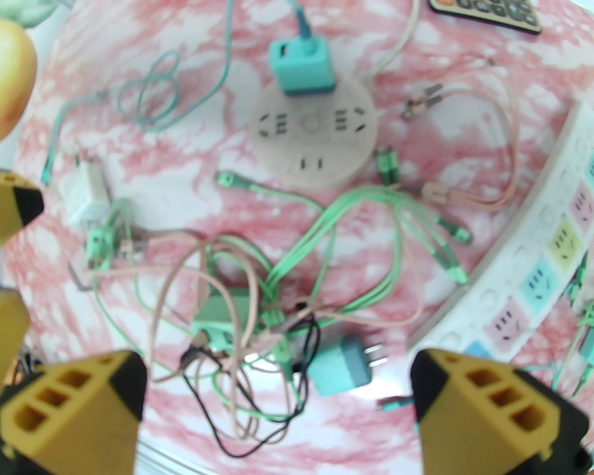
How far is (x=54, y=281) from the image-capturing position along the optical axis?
34.6 centimetres

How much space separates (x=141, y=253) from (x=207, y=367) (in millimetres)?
134

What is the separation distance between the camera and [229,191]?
0.888ft

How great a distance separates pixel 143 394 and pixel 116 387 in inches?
0.79

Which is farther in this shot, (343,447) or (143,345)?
(143,345)

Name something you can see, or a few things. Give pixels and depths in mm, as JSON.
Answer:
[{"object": "power strip", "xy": [538, 273], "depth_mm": 167}, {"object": "round socket", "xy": [320, 152], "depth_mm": 220}, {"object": "teal charger", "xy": [341, 371], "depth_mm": 211}, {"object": "white adapter", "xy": [88, 190], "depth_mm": 284}]

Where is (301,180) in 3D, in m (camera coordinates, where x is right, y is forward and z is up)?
(0.017, 0.223, 0.032)

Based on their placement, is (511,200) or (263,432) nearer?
(511,200)

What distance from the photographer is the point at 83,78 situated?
1.153 ft

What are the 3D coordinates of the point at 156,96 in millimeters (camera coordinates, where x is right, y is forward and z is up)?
(-136, 302, 143)

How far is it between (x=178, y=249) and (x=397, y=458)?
303 millimetres

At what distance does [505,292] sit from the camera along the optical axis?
175 millimetres

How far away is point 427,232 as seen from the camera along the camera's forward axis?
22.3cm

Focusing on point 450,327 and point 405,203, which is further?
point 405,203

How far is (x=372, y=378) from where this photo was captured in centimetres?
22.9

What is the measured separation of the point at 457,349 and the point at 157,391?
30.2 centimetres

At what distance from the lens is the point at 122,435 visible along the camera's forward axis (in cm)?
6.9

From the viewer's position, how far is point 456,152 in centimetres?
21.7
